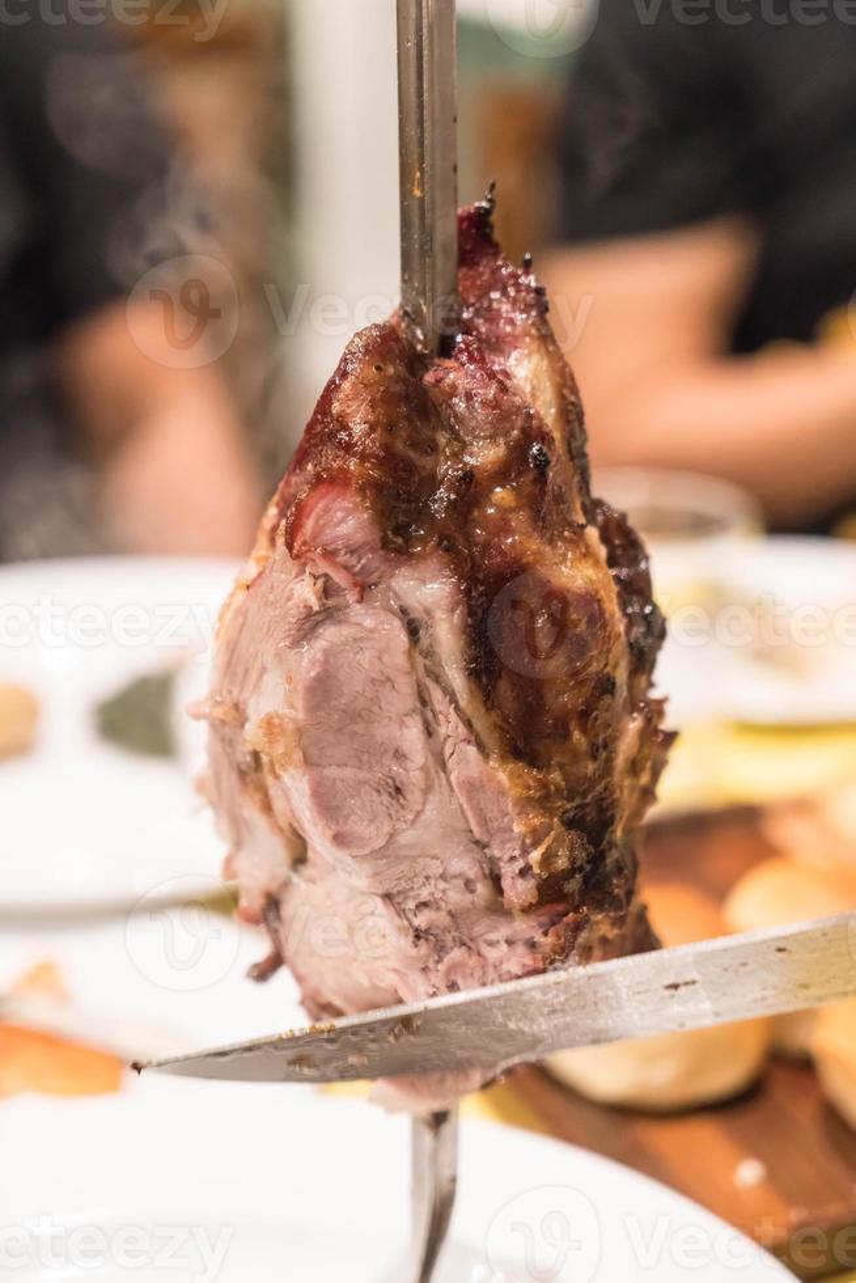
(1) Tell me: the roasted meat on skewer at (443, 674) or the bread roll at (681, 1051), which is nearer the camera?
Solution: roasted meat on skewer
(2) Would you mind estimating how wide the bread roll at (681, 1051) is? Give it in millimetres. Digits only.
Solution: 62
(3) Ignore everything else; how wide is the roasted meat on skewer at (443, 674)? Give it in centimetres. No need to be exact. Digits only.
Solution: 9
